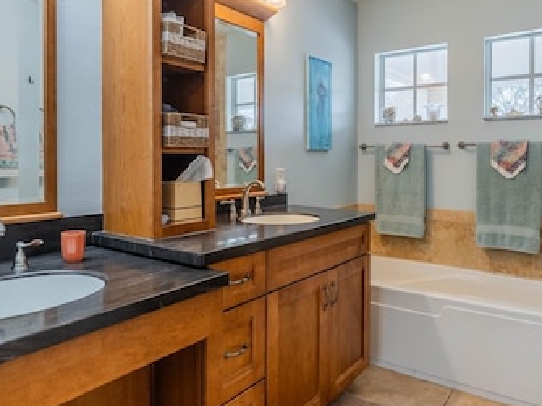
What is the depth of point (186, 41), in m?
1.625
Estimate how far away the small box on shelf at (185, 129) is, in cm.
164.6
